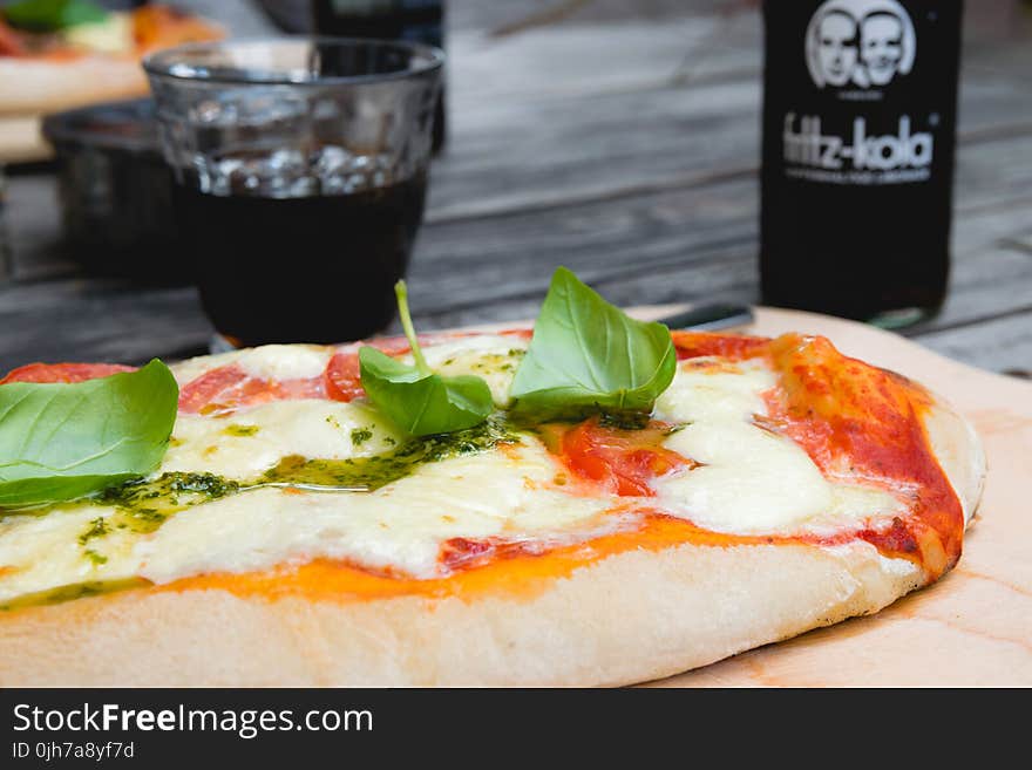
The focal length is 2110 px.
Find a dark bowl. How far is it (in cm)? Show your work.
Pixel: (116, 192)
Edge pixels: (90, 108), (142, 279)
Apparent size = √((142 - 90)² + (279 - 108)²) = 179 px
Physical size ≈ 6.3 cm
Depth = focal length × physical size / apparent size = 2110 × 6.3 / 179 = 74.3 cm
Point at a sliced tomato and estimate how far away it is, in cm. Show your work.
Pixel: (243, 390)
Edge pixels: (180, 394), (325, 386)
Apparent size = √((325 - 180)² + (394 - 386)²) = 145 px
Physical size ≈ 3.4 cm
Depth = focal length × physical size / apparent size = 2110 × 3.4 / 145 = 49.5 cm
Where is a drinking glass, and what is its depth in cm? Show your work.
Pixel: (297, 178)
Edge pixels: (294, 40), (299, 340)
Apparent size = √((299 - 294)² + (340 - 40)²) = 300 px
Physical size ≈ 8.9 cm
Depth = focal length × physical size / apparent size = 2110 × 8.9 / 300 = 62.6 cm
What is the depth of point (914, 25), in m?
0.606
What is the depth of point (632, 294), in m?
0.721
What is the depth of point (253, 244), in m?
0.609
